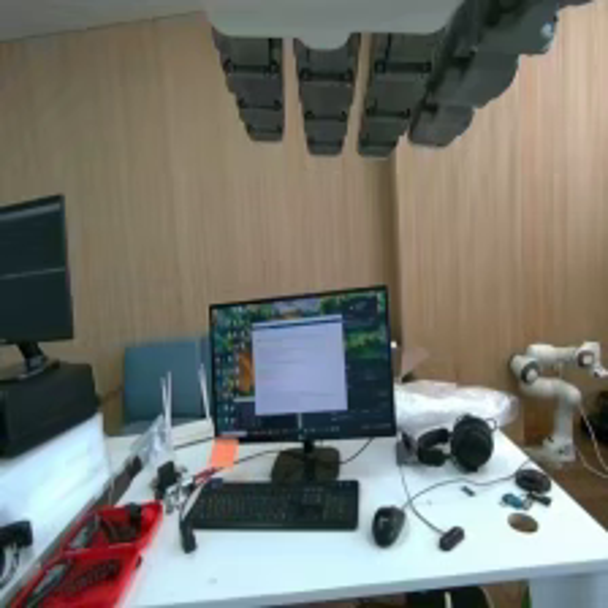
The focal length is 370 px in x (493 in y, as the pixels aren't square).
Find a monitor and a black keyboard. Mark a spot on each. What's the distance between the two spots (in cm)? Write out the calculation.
Monitor: at (308, 370), depth: about 110.2 cm
Black keyboard: at (223, 506), depth: about 97.8 cm
Gap across the image: about 33.7 cm
Depth gap = 110.2 - 97.8 = 12.4 cm
Distance = sqrt(gap across the image^2 + depth gap^2) = sqrt(33.7^2 + 12.4^2) = 35.9 cm
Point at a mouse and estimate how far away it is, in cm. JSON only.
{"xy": [389, 522], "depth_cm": 82.3}
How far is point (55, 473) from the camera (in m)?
1.106
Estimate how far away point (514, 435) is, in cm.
273.4
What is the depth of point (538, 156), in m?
2.675
